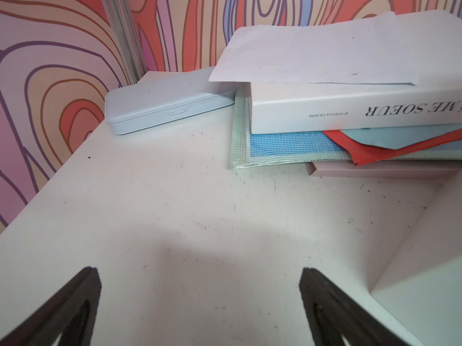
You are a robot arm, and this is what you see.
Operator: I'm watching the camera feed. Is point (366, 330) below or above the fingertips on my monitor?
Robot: In the 2D image, point (366, 330) is below the fingertips.
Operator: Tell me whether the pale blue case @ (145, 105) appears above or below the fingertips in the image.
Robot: The pale blue case @ (145, 105) appears above the fingertips in the image.
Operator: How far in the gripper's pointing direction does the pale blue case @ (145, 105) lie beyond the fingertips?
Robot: About 22.3 cm, forward only.
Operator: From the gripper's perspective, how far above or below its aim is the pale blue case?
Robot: Should be 4.0 cm up.
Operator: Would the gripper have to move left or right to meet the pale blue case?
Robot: Left, that's it.
